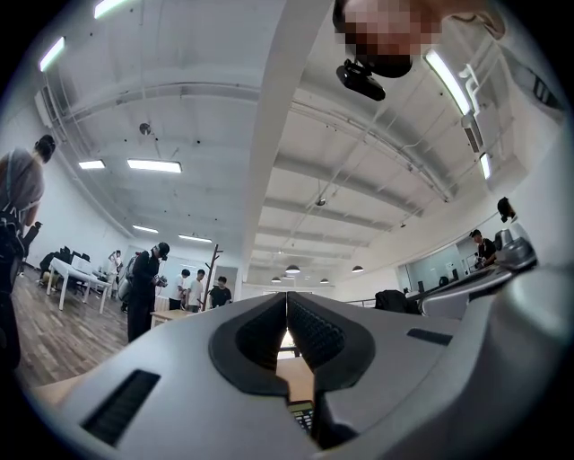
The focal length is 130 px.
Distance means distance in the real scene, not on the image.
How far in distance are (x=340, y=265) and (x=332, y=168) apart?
6.149m

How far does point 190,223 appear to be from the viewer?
5.169 meters

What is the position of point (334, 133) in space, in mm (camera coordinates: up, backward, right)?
(1808, -2230, 934)

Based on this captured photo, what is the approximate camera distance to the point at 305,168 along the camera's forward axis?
9.680 feet

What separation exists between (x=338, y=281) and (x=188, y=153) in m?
8.579

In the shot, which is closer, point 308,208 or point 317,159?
point 317,159

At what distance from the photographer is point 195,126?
79.03 inches

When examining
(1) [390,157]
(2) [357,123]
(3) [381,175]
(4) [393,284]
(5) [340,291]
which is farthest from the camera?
(5) [340,291]

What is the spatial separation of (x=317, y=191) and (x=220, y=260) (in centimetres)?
490.2

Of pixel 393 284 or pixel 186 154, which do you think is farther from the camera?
pixel 393 284

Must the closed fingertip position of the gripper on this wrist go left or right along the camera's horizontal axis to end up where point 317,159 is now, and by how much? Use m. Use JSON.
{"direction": "right", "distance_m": 0.677}

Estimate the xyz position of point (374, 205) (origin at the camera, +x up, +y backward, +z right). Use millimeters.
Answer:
(776, -4256, 3087)

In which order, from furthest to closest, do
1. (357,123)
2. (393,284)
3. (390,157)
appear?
1. (393,284)
2. (390,157)
3. (357,123)

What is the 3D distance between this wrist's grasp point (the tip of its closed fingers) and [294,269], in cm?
509.2

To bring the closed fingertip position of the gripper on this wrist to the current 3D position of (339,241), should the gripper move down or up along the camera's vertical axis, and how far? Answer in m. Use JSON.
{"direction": "down", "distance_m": 0.616}

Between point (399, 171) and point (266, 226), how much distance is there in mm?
4842

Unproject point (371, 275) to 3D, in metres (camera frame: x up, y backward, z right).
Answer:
(-2.475, -6.131, 4.400)

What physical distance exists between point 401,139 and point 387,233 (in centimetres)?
521.0

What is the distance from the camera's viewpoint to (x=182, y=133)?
81.88 inches

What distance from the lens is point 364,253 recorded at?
6626 mm

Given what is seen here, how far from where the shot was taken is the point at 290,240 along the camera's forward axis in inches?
242.12

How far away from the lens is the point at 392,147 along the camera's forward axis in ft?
6.618

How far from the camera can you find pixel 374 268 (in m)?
5.957

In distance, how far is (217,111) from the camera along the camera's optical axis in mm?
1841

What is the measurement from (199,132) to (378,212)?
19.524 ft

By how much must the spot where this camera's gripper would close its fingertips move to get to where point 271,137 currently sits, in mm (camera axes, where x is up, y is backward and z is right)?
(734, -812, -122)

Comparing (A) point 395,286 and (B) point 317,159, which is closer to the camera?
(B) point 317,159
